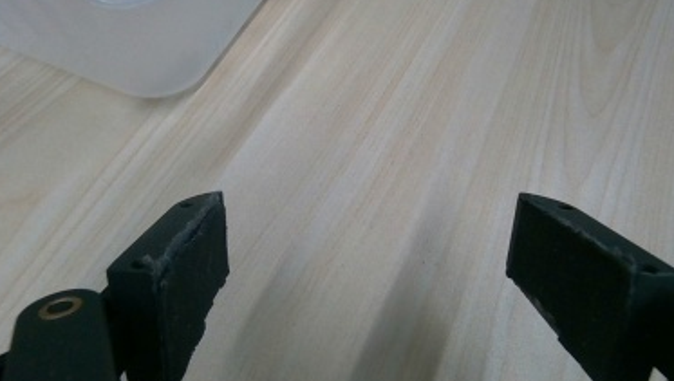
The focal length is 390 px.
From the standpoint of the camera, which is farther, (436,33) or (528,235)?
(436,33)

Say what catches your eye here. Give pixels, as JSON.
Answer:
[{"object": "clear tub", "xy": [132, 37]}]

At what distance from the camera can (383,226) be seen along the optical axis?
13.7cm

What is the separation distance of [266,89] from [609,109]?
14.8 centimetres

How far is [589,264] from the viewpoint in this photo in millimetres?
72

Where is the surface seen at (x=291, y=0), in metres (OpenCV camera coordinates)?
(-0.022, -0.092, 0.188)

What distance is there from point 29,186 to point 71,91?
0.142 feet

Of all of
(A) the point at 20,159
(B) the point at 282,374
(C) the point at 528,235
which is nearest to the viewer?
(C) the point at 528,235

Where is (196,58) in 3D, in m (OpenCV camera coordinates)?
(-0.059, -0.055, 0.162)

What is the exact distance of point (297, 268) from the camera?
128 millimetres

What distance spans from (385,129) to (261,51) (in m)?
0.066

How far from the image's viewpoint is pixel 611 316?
0.222 feet

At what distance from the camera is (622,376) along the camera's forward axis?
68mm

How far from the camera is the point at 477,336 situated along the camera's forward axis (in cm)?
12.2

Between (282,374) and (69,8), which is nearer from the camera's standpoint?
(282,374)

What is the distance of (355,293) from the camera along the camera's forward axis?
12.6 centimetres

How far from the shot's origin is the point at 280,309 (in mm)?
122

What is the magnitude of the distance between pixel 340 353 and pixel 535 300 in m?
0.058
